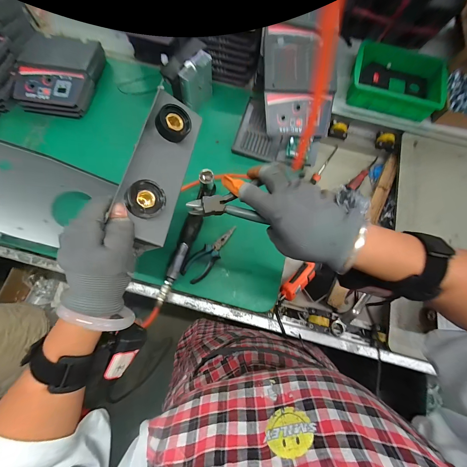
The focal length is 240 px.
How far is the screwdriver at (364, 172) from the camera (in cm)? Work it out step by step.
Edge pixels: (345, 186), (377, 157)
Real size across the line of sight ≈ 13.2 cm
Size in pixels = sqrt((377 - 345)^2 + (186 - 157)^2) = 43 px
Depth = focal length * real size / size in pixels = 240 * 13.2 / 43 = 73.7 cm
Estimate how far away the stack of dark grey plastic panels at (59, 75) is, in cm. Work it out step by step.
Edge pixels: (17, 59), (103, 71)
Real size across the line of sight ≈ 24.2 cm
Size in pixels = sqrt((103 - 17)^2 + (71 - 59)^2) = 87 px
Depth = focal length * real size / size in pixels = 240 * 24.2 / 87 = 66.8 cm
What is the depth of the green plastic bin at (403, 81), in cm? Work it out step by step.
Edge pixels: (351, 71), (447, 94)
Real size across the line of sight ≈ 28.1 cm
Size in pixels = sqrt((447 - 351)^2 + (94 - 71)^2) = 99 px
Depth = focal length * real size / size in pixels = 240 * 28.1 / 99 = 68.1 cm
